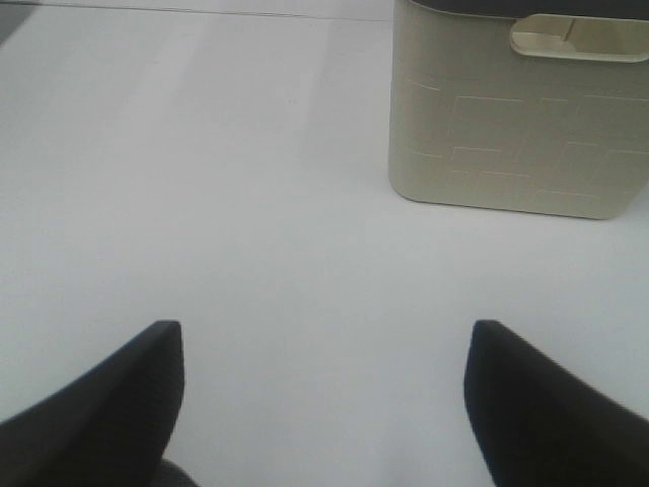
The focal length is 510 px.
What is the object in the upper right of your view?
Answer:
A beige plastic bin
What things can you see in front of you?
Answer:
I can see a beige plastic bin on a white surface, along with my two dark gripper fingers.
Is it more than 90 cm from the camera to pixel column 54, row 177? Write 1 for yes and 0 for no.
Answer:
0
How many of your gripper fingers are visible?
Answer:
Two of my gripper fingers are visible.
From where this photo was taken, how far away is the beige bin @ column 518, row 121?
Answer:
38.9 cm
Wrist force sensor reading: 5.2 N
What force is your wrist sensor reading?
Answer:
5.2 N
